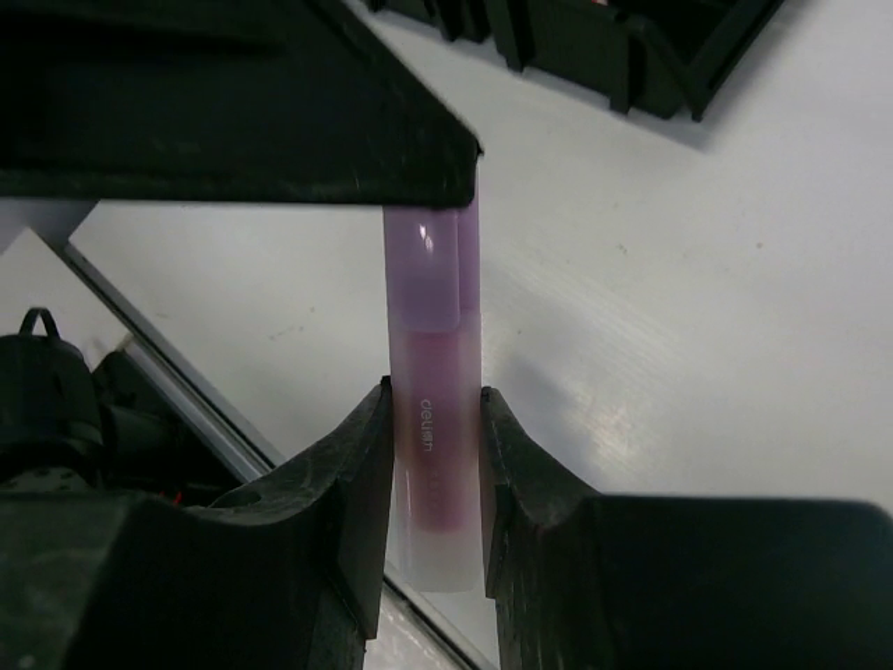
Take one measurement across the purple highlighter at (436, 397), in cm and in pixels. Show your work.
Physical size ≈ 2.2 cm
Opposite edges: (394, 399), (479, 395)
Size in pixels = sqrt((479 - 394)^2 + (399 - 395)^2) = 85 px
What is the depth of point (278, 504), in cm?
7.3
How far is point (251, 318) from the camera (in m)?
0.409
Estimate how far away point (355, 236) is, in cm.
40.6
